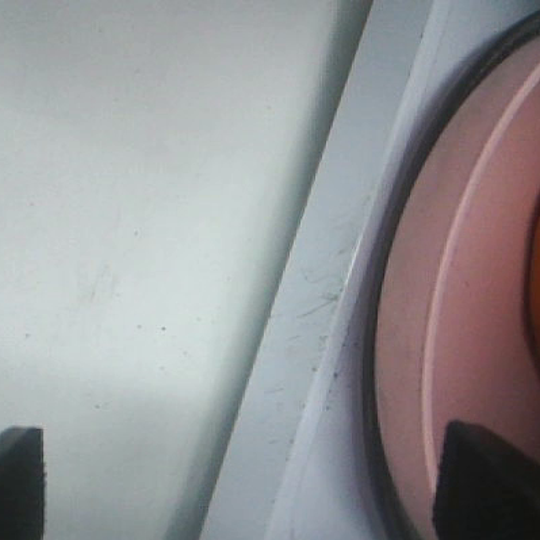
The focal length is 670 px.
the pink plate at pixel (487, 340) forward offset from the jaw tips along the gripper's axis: 4.4 inches
